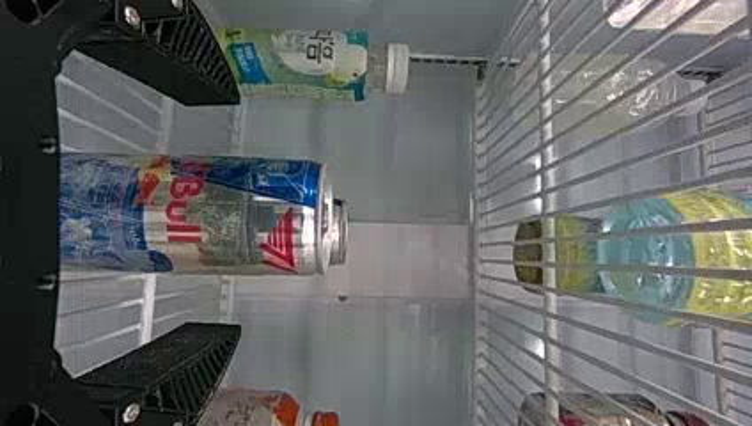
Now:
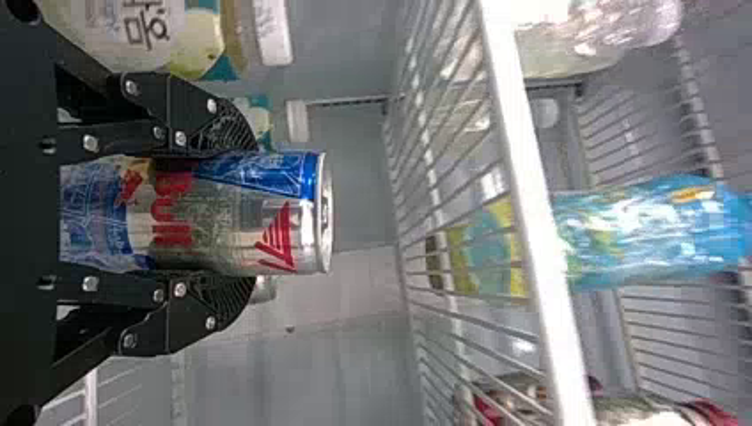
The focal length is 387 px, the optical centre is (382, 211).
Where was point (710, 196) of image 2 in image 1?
out of view
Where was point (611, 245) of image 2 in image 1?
out of view
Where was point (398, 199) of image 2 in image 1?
[482, 176]
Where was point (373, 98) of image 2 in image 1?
[471, 59]
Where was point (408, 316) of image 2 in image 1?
[474, 306]
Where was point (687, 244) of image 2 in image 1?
out of view
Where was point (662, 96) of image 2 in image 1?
out of view
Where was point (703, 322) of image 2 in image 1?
out of view
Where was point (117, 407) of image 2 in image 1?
hidden
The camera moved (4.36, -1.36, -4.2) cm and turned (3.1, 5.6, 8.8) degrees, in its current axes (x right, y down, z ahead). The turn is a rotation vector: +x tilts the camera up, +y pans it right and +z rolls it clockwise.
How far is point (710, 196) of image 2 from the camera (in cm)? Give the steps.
Match in image 1: out of view, so can't triangulate
Estimated depth ≈ 23.0 cm
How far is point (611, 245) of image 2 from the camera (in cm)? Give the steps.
Match in image 1: out of view, so can't triangulate
Estimated depth ≈ 21.5 cm
